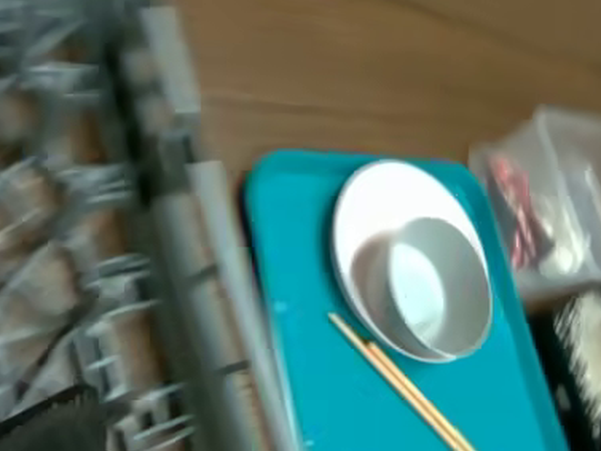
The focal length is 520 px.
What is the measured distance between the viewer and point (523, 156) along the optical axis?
20.57 inches

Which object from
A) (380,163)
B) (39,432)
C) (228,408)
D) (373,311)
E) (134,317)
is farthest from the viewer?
(380,163)

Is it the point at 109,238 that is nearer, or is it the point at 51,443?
the point at 51,443

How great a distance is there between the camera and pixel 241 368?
0.267m

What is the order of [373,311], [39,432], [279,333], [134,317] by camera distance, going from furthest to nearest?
[373,311] → [279,333] → [134,317] → [39,432]

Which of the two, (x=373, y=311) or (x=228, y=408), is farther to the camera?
(x=373, y=311)

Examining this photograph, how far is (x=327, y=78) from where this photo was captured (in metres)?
0.508

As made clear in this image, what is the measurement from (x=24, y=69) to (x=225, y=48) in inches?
6.61

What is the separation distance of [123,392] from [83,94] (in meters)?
0.187

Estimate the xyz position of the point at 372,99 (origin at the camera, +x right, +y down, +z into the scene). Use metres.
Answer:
(0.075, -0.131, 0.535)

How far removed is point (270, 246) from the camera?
403mm

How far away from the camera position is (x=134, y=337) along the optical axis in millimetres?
322

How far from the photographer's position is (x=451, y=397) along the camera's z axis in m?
0.451

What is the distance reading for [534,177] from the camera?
1.681 feet

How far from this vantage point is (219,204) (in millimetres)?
274

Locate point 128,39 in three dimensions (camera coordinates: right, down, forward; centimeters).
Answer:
(-10.3, -11.2, 32.5)

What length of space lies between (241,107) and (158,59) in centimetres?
14.8

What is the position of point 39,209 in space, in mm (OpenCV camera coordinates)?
(-150, -9, 315)

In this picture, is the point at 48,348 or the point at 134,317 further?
the point at 134,317

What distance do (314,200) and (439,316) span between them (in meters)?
0.156

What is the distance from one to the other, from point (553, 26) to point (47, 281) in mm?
795

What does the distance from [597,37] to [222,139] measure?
766mm

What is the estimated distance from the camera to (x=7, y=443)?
74 mm
